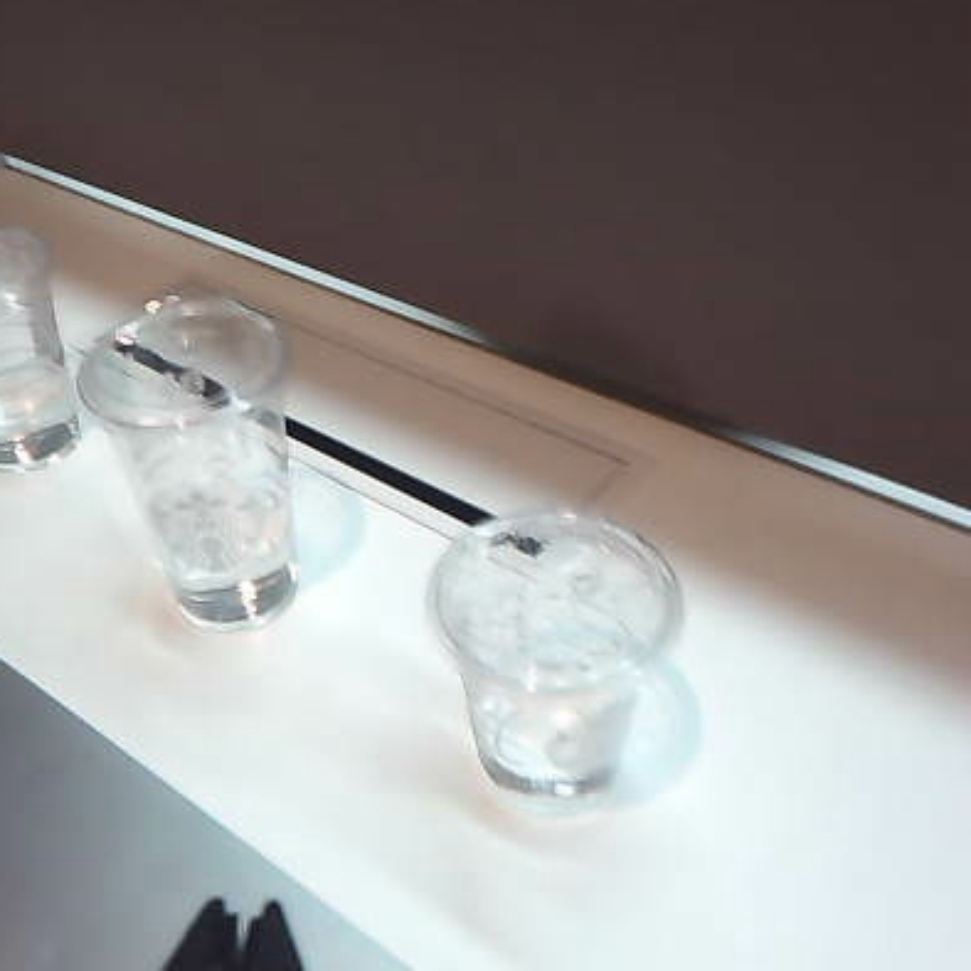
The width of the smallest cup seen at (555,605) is 3.2 inches.
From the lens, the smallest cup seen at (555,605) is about 16.7 inches away.
